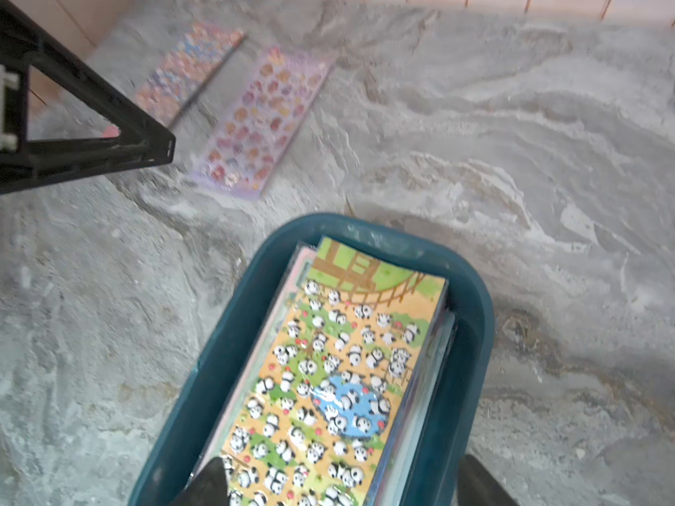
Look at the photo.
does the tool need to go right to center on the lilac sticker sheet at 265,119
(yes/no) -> no
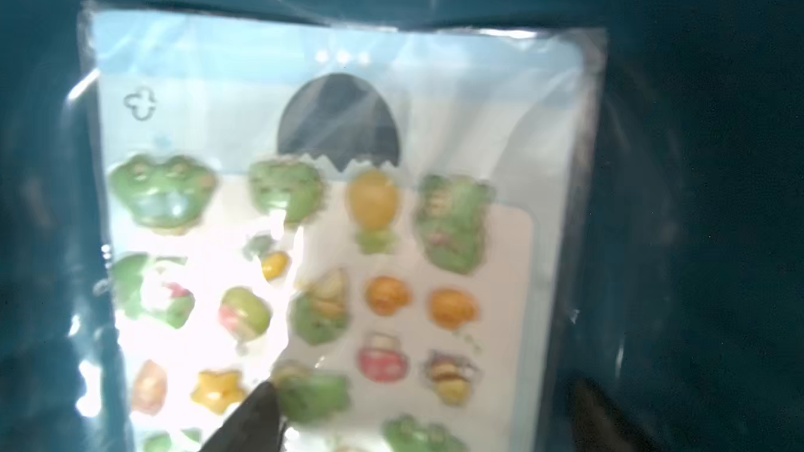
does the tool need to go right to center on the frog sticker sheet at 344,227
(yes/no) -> no
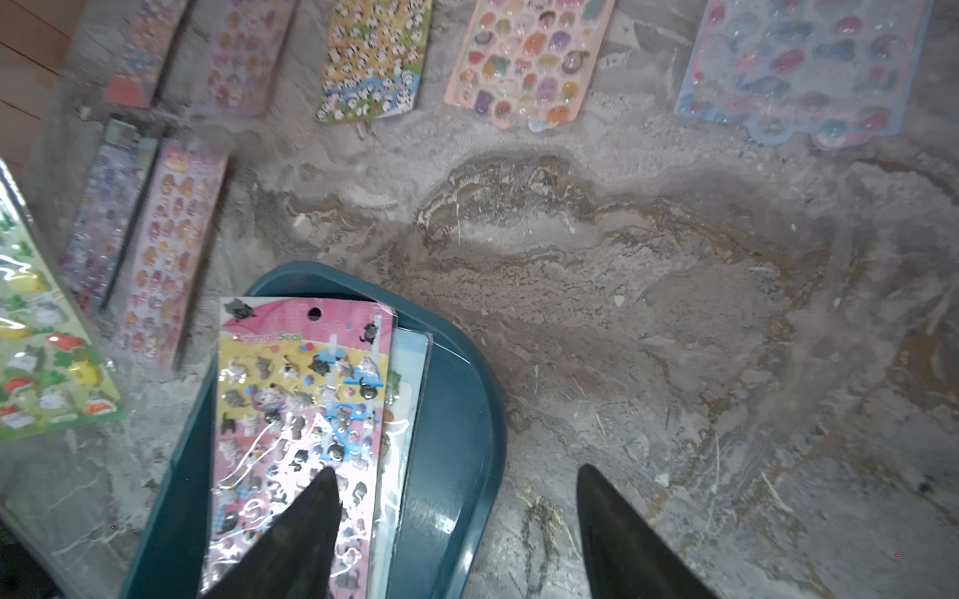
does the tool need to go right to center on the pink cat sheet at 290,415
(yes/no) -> no
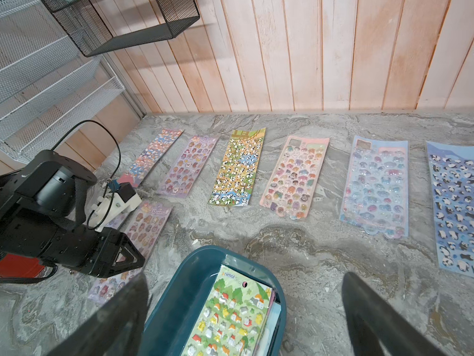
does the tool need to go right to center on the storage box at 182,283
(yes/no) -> no
